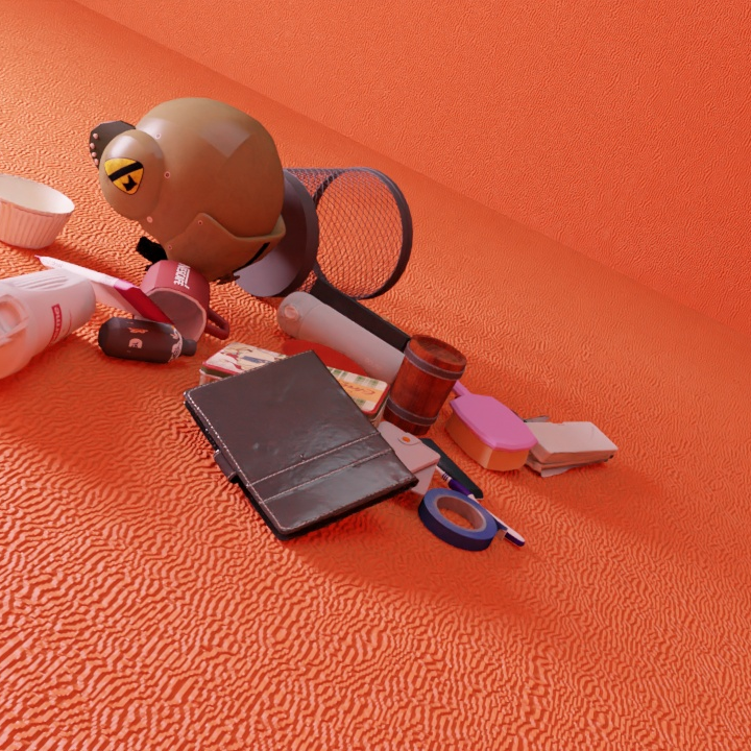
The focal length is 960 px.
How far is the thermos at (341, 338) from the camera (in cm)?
132.6
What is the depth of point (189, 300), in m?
1.135
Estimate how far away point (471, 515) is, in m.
1.056
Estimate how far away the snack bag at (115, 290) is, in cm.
110.2
